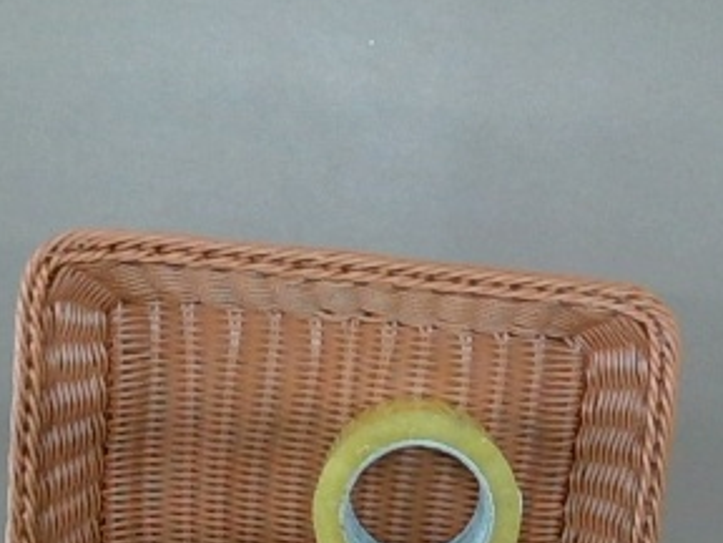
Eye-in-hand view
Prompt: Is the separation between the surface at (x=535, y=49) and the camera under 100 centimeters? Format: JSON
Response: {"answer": true}

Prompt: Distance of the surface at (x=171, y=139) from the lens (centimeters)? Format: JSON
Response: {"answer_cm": 55.4}

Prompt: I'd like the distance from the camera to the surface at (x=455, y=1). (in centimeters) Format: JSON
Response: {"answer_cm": 55.5}

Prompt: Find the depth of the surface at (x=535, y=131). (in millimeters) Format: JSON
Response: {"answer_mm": 560}

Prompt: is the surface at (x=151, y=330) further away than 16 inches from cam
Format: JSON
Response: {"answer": true}

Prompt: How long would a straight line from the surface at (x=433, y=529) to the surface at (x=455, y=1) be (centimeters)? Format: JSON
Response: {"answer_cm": 30.1}

